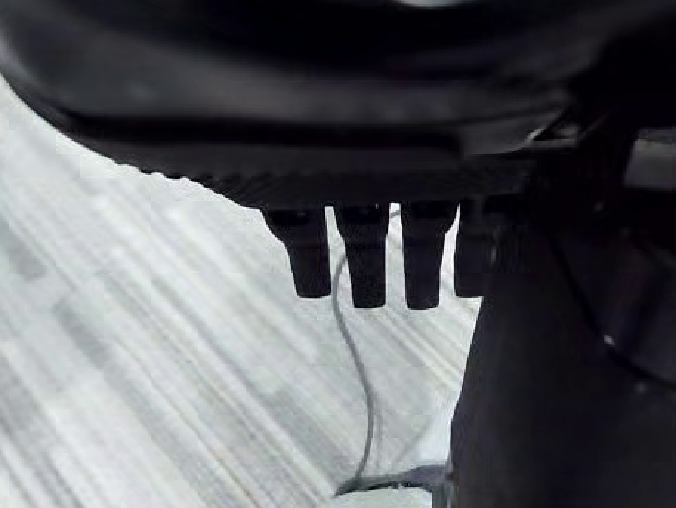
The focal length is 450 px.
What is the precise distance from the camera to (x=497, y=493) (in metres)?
0.07

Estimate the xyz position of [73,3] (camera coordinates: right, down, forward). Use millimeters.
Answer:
(-28, -27, 54)

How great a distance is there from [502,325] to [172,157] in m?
0.05

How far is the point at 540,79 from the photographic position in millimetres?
42

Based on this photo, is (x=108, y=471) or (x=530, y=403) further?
(x=108, y=471)

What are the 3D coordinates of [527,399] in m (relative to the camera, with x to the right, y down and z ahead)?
(0.027, 0.020, 0.059)

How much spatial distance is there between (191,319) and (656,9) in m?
0.87

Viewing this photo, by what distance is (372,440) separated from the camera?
2.276ft

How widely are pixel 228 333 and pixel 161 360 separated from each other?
0.405ft

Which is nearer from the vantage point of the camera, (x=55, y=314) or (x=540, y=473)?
(x=540, y=473)

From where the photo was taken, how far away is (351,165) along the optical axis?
0.183 ft

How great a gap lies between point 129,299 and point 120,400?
17.9cm

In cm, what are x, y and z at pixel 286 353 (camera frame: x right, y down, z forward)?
(-8.4, 17.0, 78.1)

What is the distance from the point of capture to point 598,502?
0.05m

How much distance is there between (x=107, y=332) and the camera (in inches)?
34.75

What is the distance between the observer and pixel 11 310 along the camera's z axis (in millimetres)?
952

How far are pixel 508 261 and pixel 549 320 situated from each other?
1.0cm

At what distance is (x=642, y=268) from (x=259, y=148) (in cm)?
4.3

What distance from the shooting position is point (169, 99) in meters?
0.05

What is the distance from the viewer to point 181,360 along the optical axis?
825 mm

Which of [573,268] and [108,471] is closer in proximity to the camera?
[573,268]
